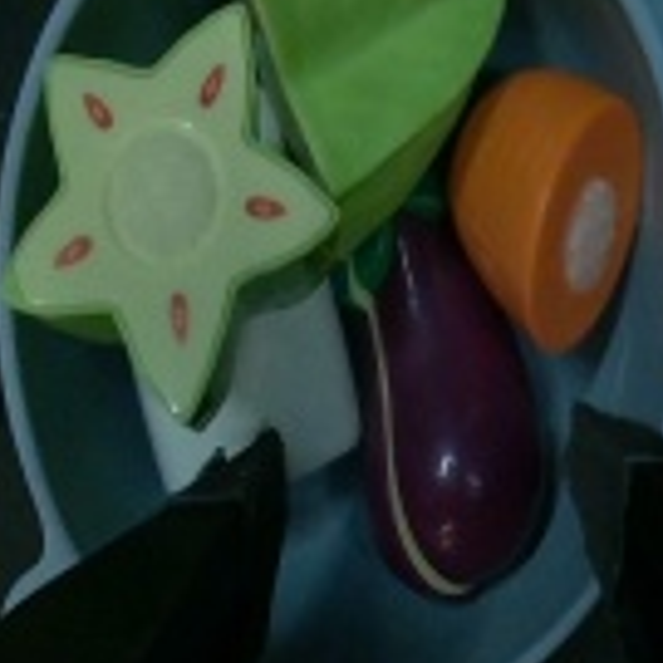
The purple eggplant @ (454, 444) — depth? 157 mm
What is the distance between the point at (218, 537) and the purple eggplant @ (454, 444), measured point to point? 65 mm
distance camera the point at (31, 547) 195 mm
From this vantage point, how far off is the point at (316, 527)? 182 mm
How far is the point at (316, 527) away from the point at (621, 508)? 82 mm
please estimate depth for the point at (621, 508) 118 mm
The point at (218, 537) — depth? 106 mm
